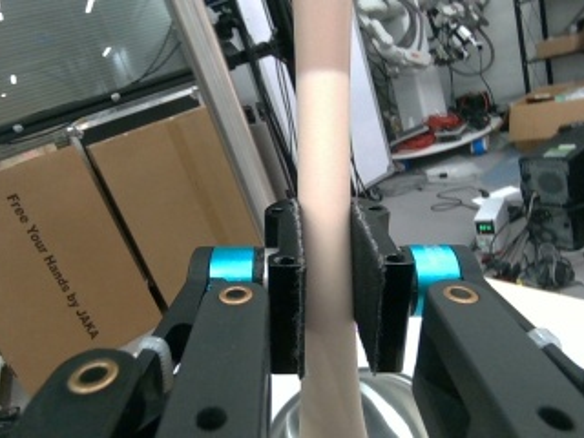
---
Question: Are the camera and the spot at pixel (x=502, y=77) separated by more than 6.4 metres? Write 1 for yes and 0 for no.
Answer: 0

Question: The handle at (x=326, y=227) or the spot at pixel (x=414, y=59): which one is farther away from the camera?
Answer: spot at pixel (x=414, y=59)

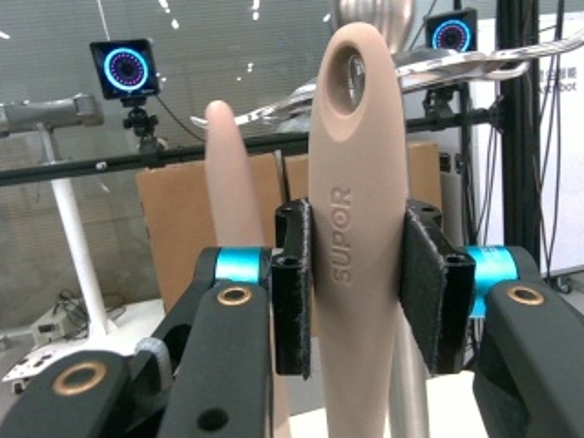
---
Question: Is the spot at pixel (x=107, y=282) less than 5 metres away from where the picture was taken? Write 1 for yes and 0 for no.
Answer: 1

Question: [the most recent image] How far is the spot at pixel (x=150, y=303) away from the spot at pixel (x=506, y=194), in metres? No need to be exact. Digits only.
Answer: 2.2

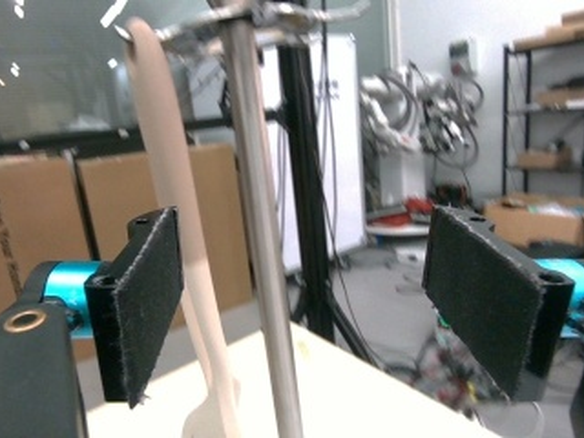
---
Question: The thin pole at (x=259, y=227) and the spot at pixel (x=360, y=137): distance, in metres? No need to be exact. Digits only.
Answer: 2.4

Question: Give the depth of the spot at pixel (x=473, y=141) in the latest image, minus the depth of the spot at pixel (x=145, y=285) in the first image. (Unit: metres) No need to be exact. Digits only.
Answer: 1.3

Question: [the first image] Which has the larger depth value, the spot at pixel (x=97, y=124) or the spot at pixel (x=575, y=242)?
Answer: spot at pixel (x=97, y=124)

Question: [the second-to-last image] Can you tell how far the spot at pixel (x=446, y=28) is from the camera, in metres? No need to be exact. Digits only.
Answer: 1.0

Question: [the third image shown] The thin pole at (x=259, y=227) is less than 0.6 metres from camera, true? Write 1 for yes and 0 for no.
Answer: 1

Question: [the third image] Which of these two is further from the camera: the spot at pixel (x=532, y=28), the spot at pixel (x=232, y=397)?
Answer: spot at pixel (x=532, y=28)

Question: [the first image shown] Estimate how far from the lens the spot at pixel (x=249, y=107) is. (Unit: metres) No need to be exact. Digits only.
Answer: 2.2

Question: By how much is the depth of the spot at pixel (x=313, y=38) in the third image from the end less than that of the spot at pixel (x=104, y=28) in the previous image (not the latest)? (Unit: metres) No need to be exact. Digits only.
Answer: 2.4

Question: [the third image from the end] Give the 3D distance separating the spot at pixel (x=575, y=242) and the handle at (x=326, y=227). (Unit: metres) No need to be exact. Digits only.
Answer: 1.7

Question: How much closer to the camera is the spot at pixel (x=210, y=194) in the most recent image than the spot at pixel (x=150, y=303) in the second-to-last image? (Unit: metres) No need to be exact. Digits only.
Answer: 0.6

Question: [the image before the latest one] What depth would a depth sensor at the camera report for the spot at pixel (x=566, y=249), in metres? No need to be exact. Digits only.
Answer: 2.1

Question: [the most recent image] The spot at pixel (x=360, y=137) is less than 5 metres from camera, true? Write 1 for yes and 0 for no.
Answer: 1

